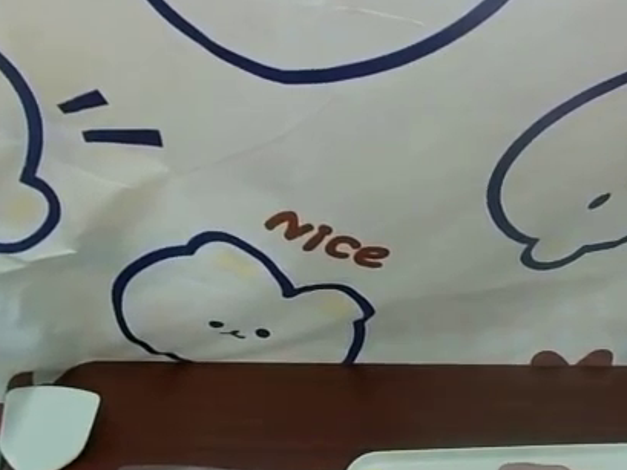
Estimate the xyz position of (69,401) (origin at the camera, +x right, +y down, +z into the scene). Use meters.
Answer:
(-0.229, 0.177, 0.717)

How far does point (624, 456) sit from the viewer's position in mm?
598

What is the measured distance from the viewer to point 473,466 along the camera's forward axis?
0.583 metres

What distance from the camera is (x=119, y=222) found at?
0.684m

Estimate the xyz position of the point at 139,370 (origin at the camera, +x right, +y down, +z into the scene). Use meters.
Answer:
(-0.188, 0.165, 0.819)

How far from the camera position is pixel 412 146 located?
0.537 m

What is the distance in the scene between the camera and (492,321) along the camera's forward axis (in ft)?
2.332

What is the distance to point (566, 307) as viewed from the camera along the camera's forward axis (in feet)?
2.281

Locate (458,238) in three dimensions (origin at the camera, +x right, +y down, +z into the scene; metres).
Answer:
(0.119, 0.002, 0.601)

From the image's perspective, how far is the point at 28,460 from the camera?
2.276 feet

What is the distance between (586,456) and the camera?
603 millimetres

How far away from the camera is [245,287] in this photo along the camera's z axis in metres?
0.677
